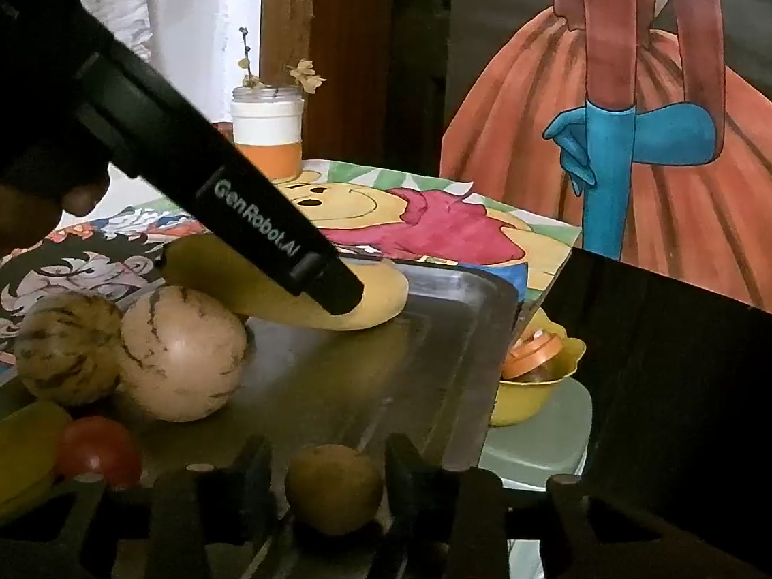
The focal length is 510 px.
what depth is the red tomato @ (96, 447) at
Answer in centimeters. approx. 15.1 cm
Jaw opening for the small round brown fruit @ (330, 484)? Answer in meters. approx. 0.027 m
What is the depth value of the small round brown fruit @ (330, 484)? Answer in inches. approx. 5.3 in
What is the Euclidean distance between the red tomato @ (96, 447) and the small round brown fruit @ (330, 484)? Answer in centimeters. approx. 7.8 cm
